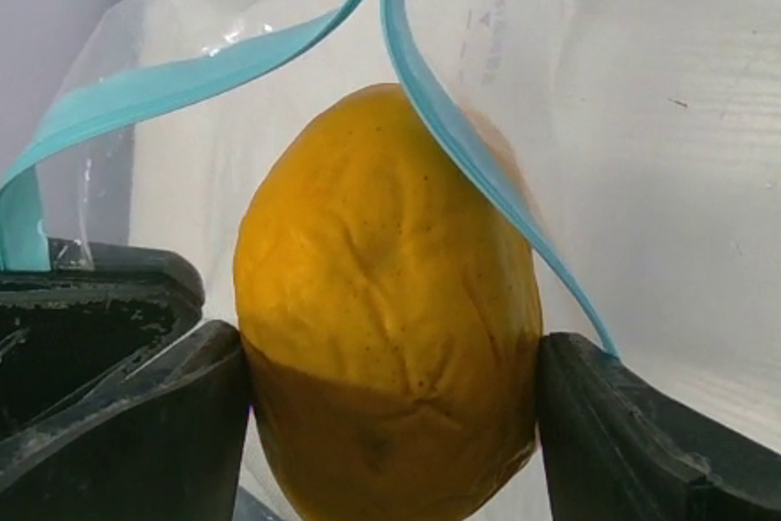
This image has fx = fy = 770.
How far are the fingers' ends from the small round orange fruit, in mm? Approx. 29 mm
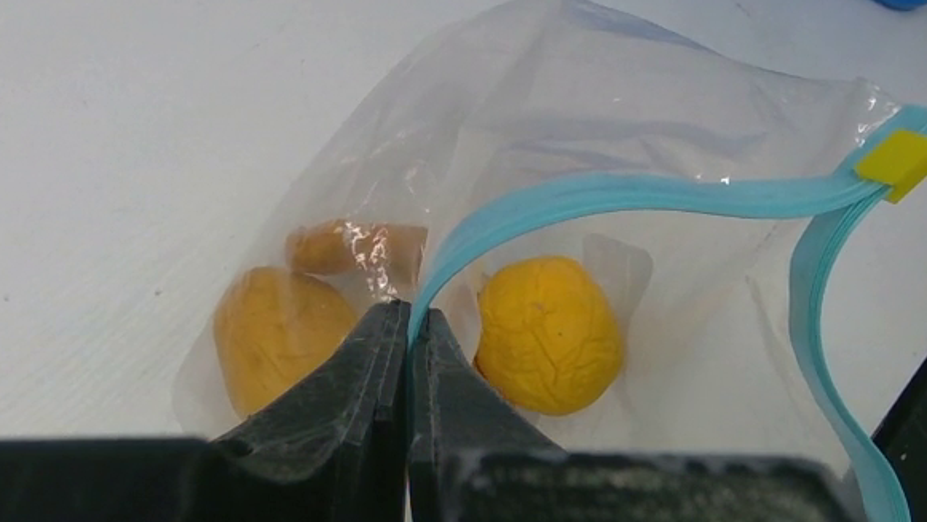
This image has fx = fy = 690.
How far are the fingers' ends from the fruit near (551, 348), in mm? Approx. 132 mm
